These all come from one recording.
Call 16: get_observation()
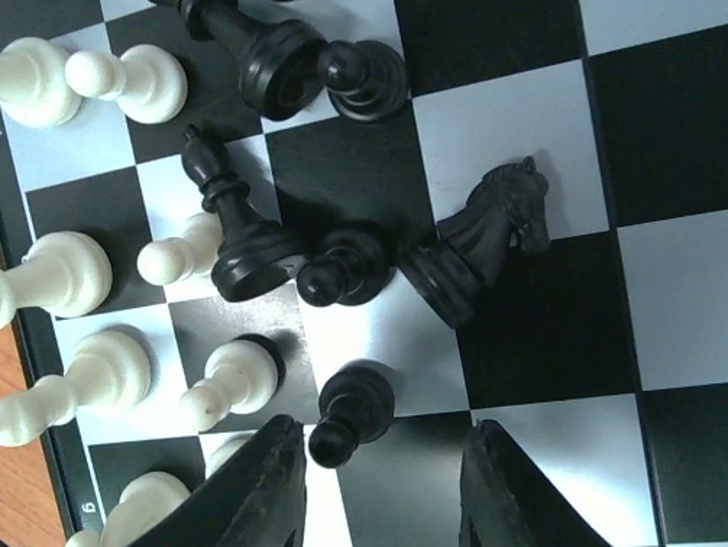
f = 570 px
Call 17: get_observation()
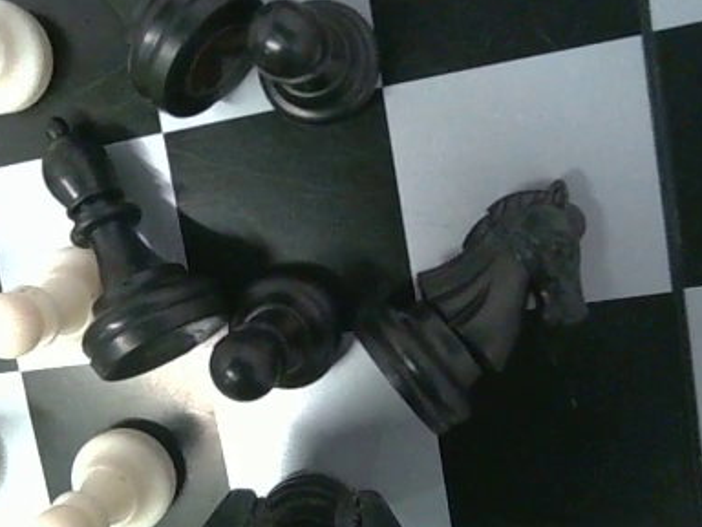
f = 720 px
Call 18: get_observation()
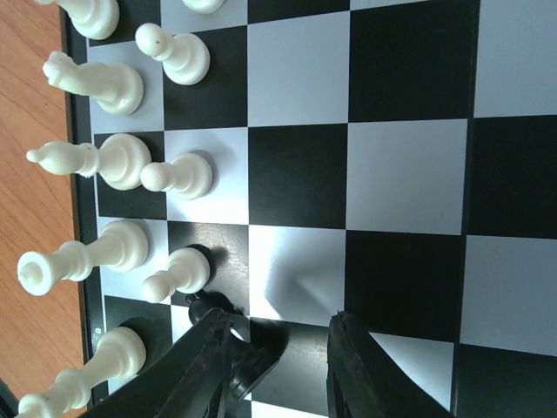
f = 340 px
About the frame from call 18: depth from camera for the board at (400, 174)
About 9.7 cm.

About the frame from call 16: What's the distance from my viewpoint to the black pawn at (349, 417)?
About 10.9 cm.

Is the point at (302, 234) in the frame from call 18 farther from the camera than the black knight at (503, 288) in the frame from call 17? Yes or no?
Yes.

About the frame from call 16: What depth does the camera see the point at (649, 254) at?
About 10.1 cm.

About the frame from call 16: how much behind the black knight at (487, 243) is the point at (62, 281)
About 2.5 cm.

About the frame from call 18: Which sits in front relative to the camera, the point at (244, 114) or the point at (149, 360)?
The point at (244, 114).

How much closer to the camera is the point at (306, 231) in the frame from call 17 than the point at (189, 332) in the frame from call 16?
3.1 cm.

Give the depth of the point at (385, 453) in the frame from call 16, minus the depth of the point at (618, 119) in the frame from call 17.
3.2 cm.

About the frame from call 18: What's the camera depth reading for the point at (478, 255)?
About 9.3 cm.

